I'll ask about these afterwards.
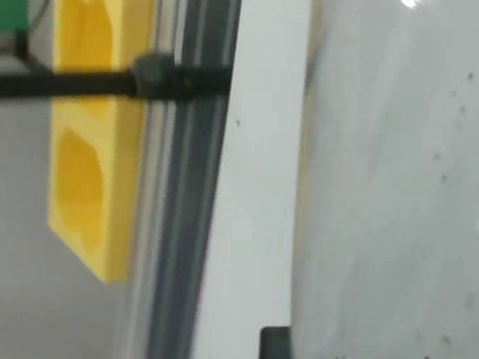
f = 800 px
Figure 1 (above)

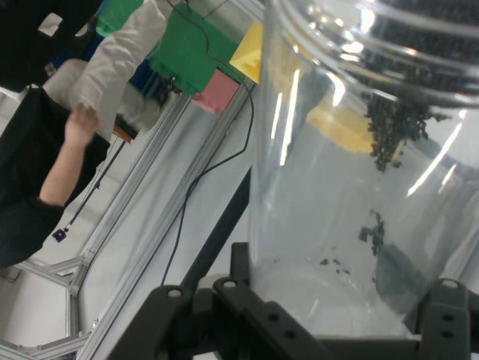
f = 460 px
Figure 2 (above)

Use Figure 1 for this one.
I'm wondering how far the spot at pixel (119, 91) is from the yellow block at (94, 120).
Around 21.8 centimetres
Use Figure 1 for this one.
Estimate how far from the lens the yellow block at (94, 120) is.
Around 79.6 centimetres
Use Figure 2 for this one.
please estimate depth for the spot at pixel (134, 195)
Around 320.1 centimetres
